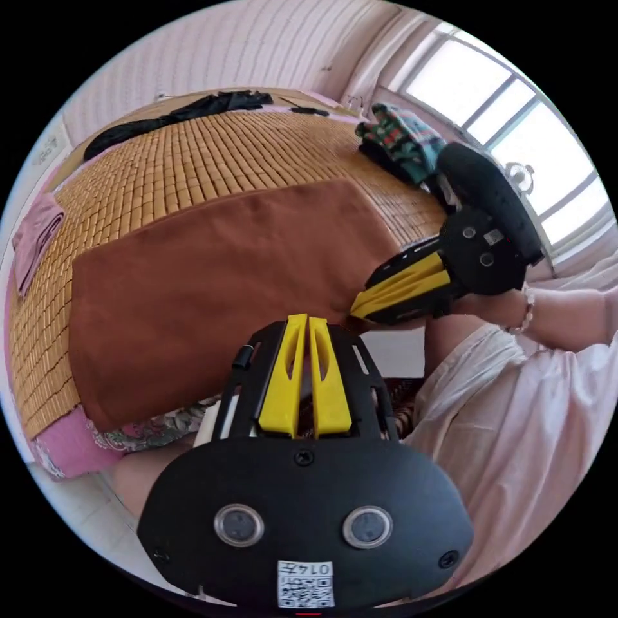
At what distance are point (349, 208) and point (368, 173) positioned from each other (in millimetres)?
283

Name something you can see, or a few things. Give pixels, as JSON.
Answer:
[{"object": "bamboo bed mat", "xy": [193, 154]}, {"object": "window", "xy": [515, 129]}, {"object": "brown pants", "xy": [212, 257]}, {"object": "long black garment", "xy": [174, 116]}]

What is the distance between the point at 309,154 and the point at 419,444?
681 millimetres

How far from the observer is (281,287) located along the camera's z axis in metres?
0.237

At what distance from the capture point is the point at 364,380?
0.077m

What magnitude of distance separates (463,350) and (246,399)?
0.331 m

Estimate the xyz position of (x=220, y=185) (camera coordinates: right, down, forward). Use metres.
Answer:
(-0.177, -0.256, 0.275)

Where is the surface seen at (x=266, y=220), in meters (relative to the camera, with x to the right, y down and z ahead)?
(-0.070, -0.151, 0.261)

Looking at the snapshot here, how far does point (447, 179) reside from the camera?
1.517 ft

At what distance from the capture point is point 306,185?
11.51 inches

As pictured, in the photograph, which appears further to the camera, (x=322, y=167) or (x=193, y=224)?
(x=322, y=167)

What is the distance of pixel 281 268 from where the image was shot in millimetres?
244

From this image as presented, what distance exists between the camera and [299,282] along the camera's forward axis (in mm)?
246

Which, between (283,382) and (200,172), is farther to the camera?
(200,172)

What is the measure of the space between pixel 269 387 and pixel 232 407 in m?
0.018

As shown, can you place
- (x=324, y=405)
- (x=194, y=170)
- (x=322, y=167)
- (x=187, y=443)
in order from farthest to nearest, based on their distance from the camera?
(x=322, y=167), (x=194, y=170), (x=187, y=443), (x=324, y=405)

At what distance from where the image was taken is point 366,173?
1.435 ft

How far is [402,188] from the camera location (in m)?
0.477
